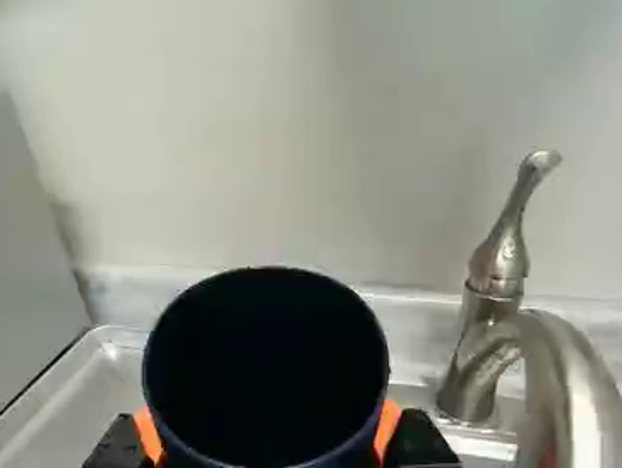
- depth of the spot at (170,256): 545 millimetres.
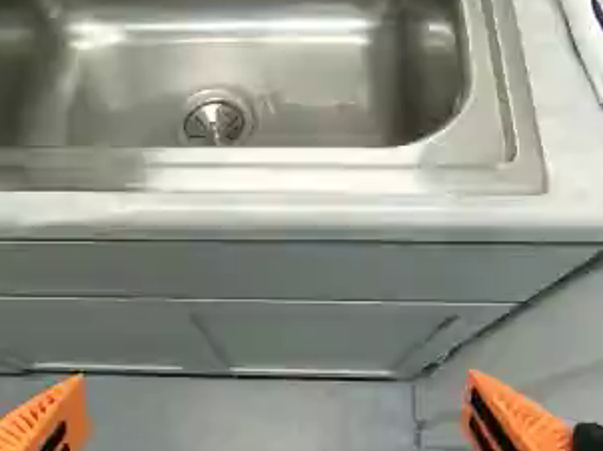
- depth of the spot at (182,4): 723 millimetres.
